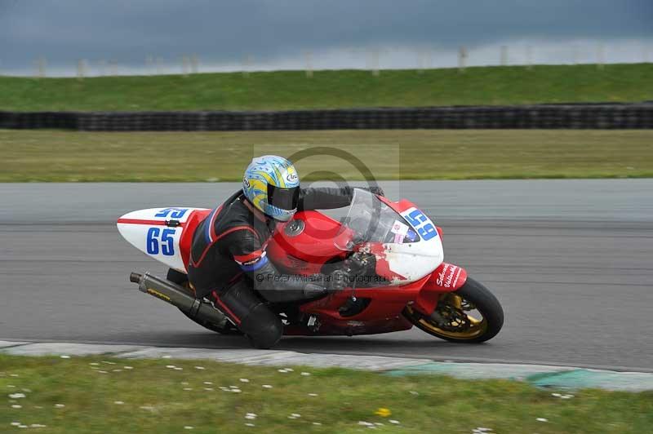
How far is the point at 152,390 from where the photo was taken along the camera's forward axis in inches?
364

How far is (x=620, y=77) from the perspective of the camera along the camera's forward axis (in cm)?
6269

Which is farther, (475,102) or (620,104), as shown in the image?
(475,102)

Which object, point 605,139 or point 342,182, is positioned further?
point 605,139

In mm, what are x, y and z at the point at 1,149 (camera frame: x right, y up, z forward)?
(-7784, 1611, 41156)

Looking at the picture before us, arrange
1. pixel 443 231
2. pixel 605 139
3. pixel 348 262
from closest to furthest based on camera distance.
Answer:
1. pixel 348 262
2. pixel 443 231
3. pixel 605 139

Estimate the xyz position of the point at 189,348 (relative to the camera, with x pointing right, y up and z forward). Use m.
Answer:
(-0.93, -0.90, 11.68)

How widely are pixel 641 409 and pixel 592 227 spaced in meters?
11.4

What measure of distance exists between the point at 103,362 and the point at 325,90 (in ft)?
184

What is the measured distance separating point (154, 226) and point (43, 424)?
400 cm

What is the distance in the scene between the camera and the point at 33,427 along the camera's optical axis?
8.20 metres

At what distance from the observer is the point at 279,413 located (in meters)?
8.46

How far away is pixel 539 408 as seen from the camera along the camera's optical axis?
8477 millimetres

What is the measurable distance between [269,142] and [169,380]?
3241cm

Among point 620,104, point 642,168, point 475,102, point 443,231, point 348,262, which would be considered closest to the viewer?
point 348,262

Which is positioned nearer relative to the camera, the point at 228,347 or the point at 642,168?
the point at 228,347

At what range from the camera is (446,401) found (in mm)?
8734

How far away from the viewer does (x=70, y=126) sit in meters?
50.0

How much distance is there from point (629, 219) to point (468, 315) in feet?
28.9

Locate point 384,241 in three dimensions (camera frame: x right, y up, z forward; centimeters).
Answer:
(38, -16, 1105)

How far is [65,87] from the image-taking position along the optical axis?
2904 inches

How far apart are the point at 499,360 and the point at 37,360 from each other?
2.90m

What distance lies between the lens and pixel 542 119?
4203cm
